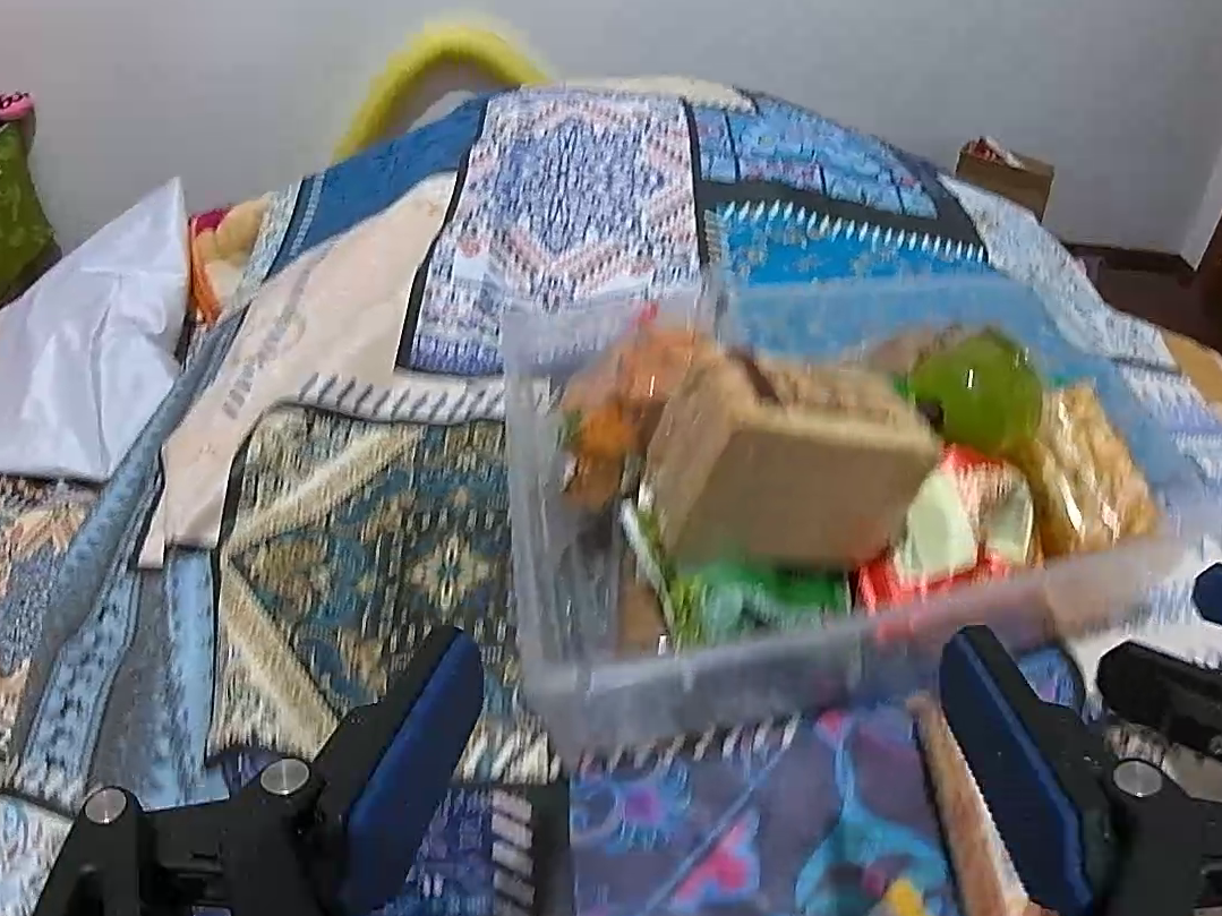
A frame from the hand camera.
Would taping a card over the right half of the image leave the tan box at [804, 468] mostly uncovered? No
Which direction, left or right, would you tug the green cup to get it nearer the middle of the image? Left
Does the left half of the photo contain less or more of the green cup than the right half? Less
